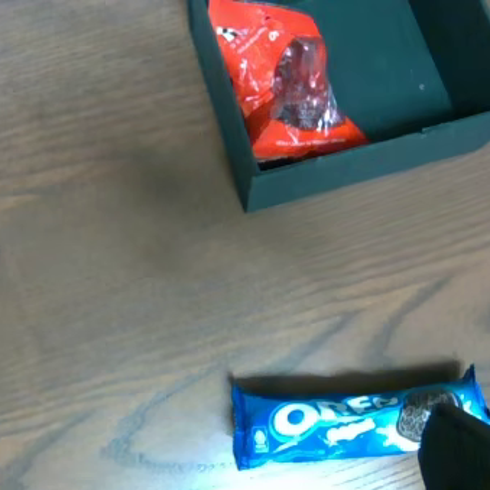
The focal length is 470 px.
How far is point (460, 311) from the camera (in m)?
0.363
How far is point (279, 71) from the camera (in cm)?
35.9
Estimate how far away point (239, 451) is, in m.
0.318
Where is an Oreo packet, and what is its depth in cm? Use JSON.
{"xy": [328, 427], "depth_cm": 31.0}
